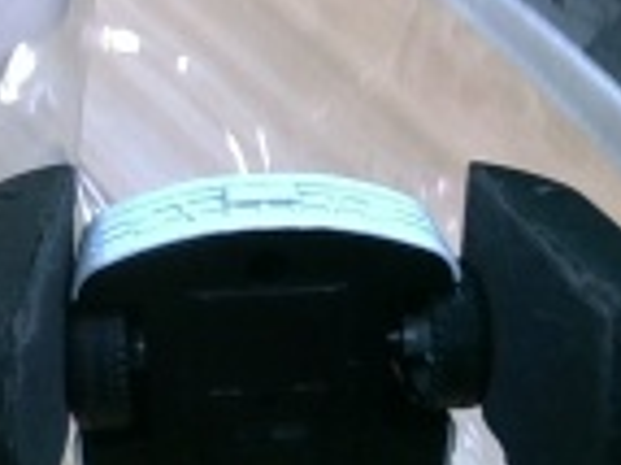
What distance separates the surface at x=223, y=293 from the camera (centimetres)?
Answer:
9.2 cm
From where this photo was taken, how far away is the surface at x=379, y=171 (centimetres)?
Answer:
36.9 cm
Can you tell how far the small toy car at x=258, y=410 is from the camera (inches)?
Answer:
3.8 in
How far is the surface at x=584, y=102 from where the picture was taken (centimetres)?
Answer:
16.7 cm
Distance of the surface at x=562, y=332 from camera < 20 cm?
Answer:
yes
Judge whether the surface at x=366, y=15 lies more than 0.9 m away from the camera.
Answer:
no
